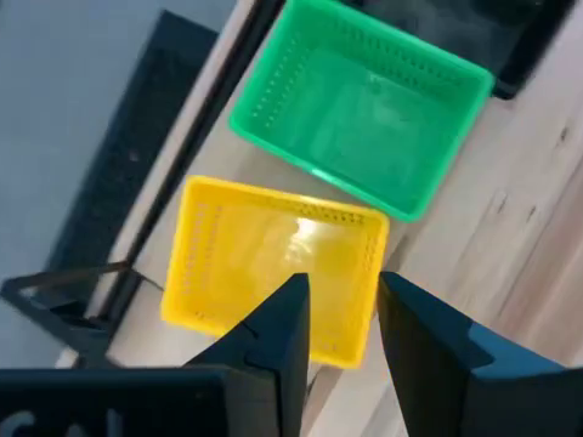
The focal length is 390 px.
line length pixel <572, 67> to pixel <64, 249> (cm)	80.9
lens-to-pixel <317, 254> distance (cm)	33.8
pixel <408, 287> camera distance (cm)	9.4
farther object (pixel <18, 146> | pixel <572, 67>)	pixel <18, 146>
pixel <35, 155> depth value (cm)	142.0
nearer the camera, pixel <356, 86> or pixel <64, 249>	pixel <356, 86>
